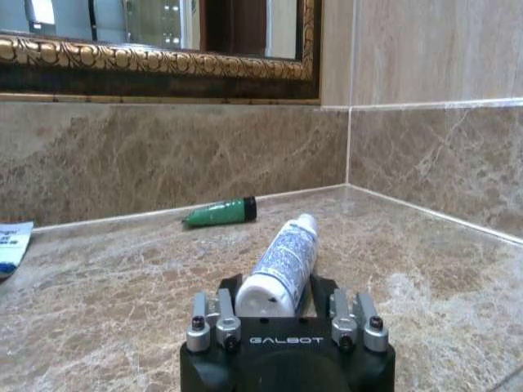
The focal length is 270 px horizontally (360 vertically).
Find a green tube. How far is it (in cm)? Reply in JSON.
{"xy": [219, 214], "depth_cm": 36.1}
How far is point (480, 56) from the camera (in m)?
0.35
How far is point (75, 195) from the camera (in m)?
0.36
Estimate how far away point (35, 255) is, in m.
0.29
